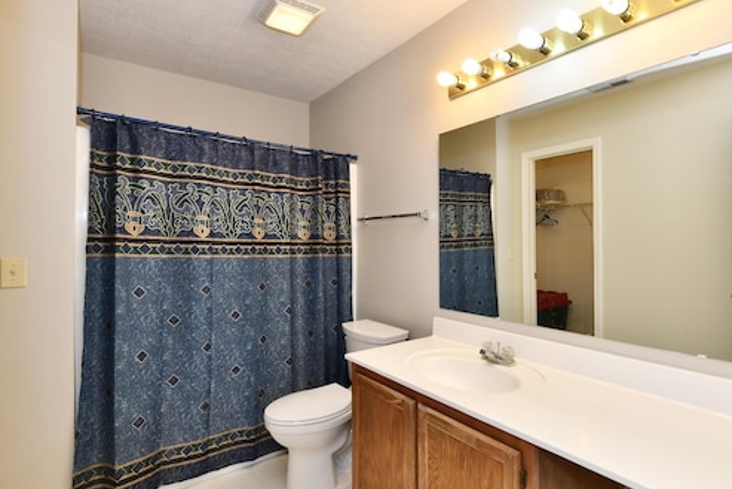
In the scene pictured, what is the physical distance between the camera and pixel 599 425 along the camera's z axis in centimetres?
95

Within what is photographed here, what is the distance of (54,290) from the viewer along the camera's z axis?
1.79m

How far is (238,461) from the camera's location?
224 cm

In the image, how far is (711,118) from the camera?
3.43 ft

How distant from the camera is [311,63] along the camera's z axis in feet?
8.18

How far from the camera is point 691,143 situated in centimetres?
109

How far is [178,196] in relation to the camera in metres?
2.10

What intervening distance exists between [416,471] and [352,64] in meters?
2.24

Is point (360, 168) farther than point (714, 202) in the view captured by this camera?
Yes

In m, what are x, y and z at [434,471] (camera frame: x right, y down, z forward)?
(0.22, 0.73, 1.23)

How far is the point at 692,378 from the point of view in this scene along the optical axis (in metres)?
1.02

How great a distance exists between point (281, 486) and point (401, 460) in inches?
39.8

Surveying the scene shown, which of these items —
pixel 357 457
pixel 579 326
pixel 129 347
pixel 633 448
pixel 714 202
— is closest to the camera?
pixel 633 448

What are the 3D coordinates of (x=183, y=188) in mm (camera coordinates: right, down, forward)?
(-918, -286, 2114)

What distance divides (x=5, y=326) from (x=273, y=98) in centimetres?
210

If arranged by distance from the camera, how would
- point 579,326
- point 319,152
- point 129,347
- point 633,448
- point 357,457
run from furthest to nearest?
point 319,152, point 129,347, point 357,457, point 579,326, point 633,448

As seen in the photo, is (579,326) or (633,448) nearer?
(633,448)

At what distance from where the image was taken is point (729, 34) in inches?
39.5

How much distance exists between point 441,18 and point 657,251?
1496mm

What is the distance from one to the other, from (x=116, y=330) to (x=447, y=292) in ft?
5.14

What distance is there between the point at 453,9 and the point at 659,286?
5.06 feet

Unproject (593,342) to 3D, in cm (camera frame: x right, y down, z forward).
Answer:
(80, 35, 131)

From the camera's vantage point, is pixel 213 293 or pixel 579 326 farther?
pixel 213 293
